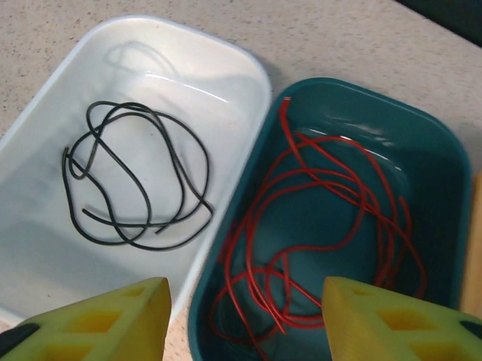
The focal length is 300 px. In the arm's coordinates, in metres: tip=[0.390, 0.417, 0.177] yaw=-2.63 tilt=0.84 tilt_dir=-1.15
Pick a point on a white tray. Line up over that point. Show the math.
White tray: pixel (158, 63)
Spot straight below the gripper: (227, 298)
Offset right in the picture ≈ -0.070 m
Offset up in the picture ≈ 0.214 m
Picture right, in the arm's axes = (cos(yaw), sin(yaw)) = (cos(-2.63), sin(-2.63)) = (-0.872, -0.490)
Picture up, in the arm's axes = (-sin(yaw), cos(yaw)) = (0.490, -0.872)
Move = offset right × picture right + offset up × picture up = -0.070 × (-0.872, -0.490) + 0.214 × (0.490, -0.872) = (0.166, -0.152) m
New position = tip + move = (0.390, 0.417) + (0.166, -0.152) = (0.556, 0.265) m
Distance to move = √(0.166² + (-0.152)²) = 0.225 m
Lined up already (within 0.02 m)? 0.225 ≥ 0.02, so no
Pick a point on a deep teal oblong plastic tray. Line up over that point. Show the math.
Deep teal oblong plastic tray: pixel (422, 158)
Spot straight below the gripper: (227, 298)
Offset right in the picture ≈ 0.173 m
Offset up in the picture ≈ 0.115 m
Picture right, in the arm's axes = (cos(yaw), sin(yaw)) = (cos(-2.63), sin(-2.63)) = (-0.872, -0.490)
Picture up, in the arm's axes = (-sin(yaw), cos(yaw)) = (0.490, -0.872)
Move = offset right × picture right + offset up × picture up = 0.173 × (-0.872, -0.490) + 0.115 × (0.490, -0.872) = (-0.095, -0.185) m
New position = tip + move = (0.390, 0.417) + (-0.095, -0.185) = (0.295, 0.232) m
Distance to move = √((-0.095)² + (-0.185)²) = 0.208 m
Lined up already (within 0.02 m)? 0.208 ≥ 0.02, so no
